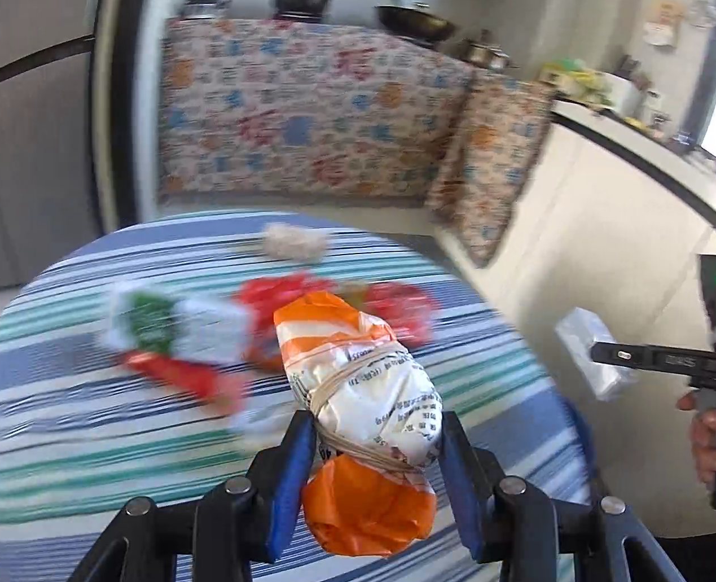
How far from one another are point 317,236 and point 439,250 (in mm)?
1025

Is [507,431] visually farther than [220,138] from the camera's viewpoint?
No

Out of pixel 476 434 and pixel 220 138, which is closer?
pixel 476 434

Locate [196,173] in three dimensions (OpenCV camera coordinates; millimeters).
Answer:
(-492, -368, 934)

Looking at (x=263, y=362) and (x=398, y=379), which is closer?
(x=398, y=379)

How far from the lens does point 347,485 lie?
95mm

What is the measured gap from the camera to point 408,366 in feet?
0.400

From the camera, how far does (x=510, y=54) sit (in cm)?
110.5

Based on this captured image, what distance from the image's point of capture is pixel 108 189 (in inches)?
31.49

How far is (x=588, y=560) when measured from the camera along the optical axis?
4.6 cm

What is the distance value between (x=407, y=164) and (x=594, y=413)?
96.2 centimetres

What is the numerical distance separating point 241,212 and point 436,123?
81.9cm

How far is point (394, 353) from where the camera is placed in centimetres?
12.6

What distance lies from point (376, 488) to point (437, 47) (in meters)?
1.483

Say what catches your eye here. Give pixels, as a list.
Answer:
- counter (69, 443)

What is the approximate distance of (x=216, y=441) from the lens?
0.233 m

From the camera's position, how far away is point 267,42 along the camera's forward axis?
2.456 ft

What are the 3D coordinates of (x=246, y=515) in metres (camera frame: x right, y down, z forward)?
(-0.026, 0.049, 0.063)
